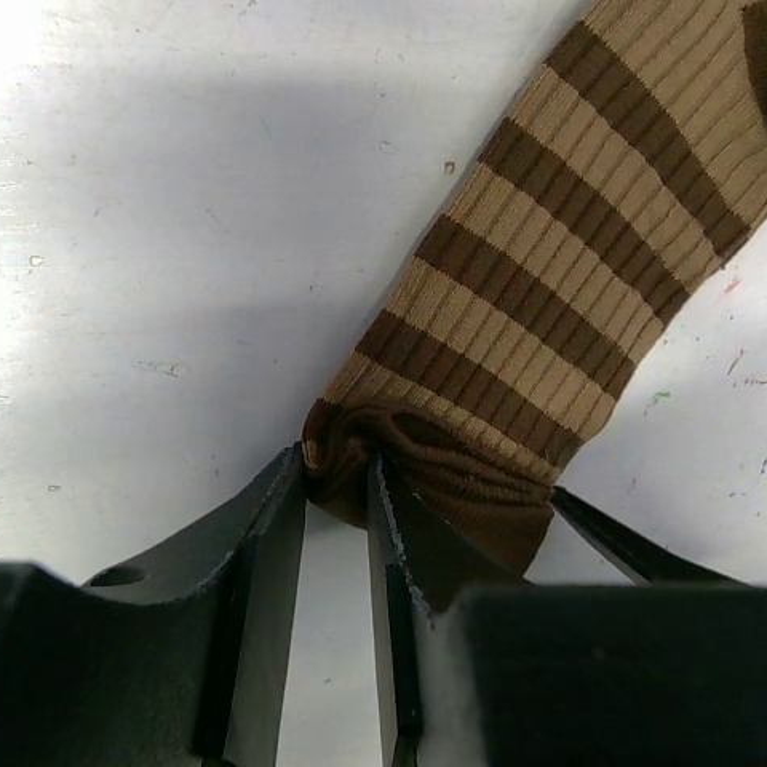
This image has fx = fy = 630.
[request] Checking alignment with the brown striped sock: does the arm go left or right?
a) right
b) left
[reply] a
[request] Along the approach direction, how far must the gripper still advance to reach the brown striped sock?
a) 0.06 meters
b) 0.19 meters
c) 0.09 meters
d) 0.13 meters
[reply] a
